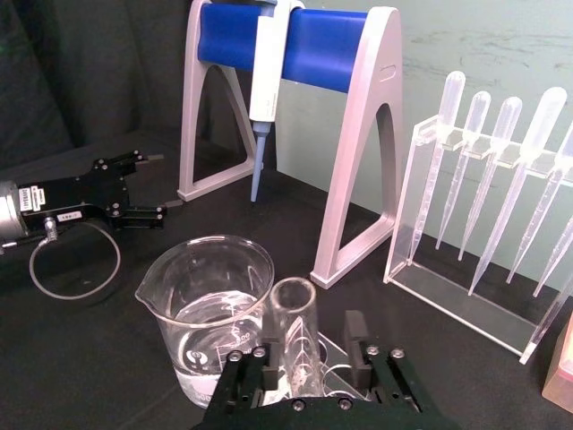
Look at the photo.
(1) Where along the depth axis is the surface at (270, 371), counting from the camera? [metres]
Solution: around 0.132m
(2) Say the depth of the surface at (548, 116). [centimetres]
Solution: around 24.7cm
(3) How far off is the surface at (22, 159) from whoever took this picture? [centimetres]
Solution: around 67.6cm
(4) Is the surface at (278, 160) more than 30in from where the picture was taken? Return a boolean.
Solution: true
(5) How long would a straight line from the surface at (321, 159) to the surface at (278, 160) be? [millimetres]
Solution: around 170mm
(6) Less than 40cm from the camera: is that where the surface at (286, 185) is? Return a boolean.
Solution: false
